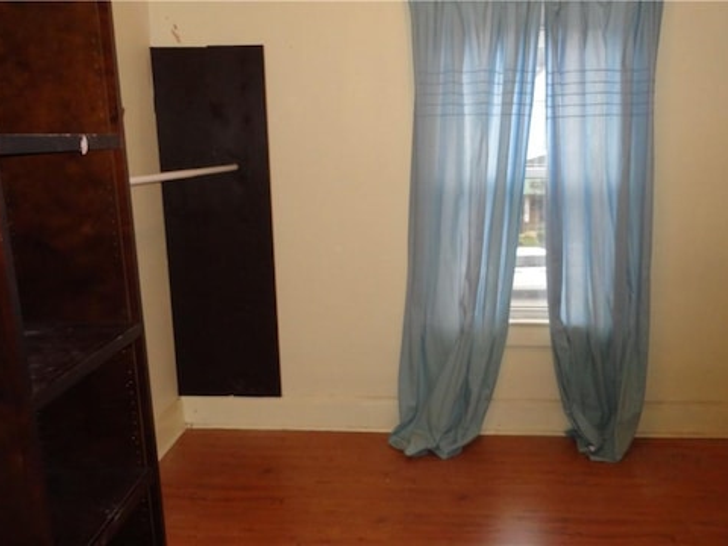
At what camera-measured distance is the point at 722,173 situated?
243cm

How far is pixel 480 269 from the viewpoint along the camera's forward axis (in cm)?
248

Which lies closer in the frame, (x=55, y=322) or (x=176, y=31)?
(x=55, y=322)

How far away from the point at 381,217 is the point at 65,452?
1.62 meters

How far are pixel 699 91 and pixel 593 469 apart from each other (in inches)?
63.1

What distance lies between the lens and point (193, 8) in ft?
8.41

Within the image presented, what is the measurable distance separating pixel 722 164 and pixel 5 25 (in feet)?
8.16

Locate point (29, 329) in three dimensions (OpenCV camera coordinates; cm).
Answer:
(-65, 11, 123)

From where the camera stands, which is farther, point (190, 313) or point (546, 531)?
point (190, 313)

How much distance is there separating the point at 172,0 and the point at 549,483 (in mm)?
2497

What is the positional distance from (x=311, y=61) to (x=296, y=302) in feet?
3.43

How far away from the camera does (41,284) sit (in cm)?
125

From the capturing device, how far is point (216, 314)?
2788mm

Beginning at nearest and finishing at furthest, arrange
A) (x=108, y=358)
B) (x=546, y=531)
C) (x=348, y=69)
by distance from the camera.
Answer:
(x=108, y=358), (x=546, y=531), (x=348, y=69)

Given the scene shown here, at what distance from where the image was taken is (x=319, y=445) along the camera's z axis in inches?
108

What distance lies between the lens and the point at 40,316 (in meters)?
1.27

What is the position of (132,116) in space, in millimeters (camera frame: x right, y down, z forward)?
(-899, -613, 2431)

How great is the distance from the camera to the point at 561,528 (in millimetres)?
2088

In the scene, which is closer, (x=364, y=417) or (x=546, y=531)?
(x=546, y=531)

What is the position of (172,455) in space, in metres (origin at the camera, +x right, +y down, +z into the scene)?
(-0.82, 0.79, 2.68)

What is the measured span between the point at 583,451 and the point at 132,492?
1.94 m

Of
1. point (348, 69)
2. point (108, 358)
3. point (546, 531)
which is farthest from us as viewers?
point (348, 69)

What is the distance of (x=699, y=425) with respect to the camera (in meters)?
2.66
